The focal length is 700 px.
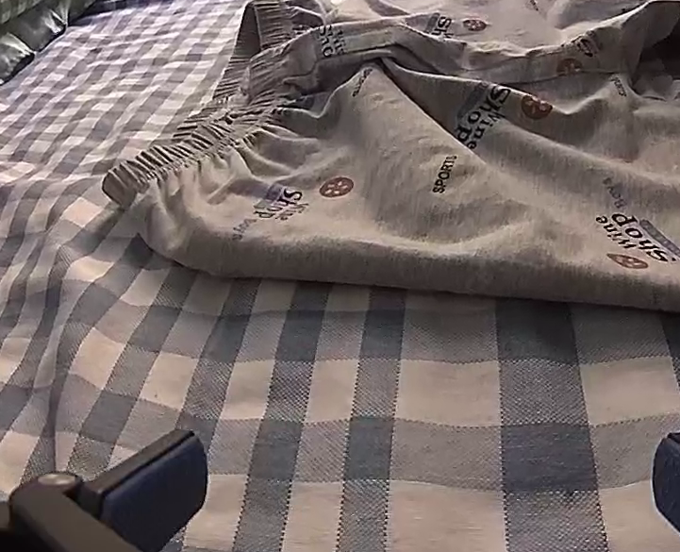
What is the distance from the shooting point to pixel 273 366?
0.246 metres

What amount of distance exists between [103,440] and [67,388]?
0.031 meters

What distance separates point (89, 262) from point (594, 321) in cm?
21.7

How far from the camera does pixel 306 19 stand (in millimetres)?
497

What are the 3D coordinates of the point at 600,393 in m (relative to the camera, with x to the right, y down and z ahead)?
(0.084, 0.039, 0.213)

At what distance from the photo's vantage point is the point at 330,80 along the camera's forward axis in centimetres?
40.1

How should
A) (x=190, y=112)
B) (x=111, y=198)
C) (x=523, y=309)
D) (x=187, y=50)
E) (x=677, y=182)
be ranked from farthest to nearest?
(x=187, y=50) → (x=190, y=112) → (x=111, y=198) → (x=677, y=182) → (x=523, y=309)

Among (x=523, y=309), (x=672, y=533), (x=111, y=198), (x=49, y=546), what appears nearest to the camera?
(x=49, y=546)

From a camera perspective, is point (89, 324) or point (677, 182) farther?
point (677, 182)

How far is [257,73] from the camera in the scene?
0.427 meters

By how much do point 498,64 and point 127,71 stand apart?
1.013 ft

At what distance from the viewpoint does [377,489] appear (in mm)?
198

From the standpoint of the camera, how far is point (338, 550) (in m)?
0.185

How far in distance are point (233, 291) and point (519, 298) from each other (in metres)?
0.115

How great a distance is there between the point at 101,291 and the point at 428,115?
17.9cm

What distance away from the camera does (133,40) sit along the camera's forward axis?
59.8 cm

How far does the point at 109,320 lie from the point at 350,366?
0.330 ft

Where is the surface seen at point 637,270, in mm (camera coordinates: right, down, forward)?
(108, -2, 239)

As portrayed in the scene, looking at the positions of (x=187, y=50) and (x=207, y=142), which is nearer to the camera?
(x=207, y=142)

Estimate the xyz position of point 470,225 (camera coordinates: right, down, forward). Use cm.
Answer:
(5.1, -2.0, 27.1)

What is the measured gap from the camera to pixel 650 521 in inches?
6.86

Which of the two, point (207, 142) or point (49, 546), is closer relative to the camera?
point (49, 546)

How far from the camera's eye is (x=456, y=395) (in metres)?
0.222
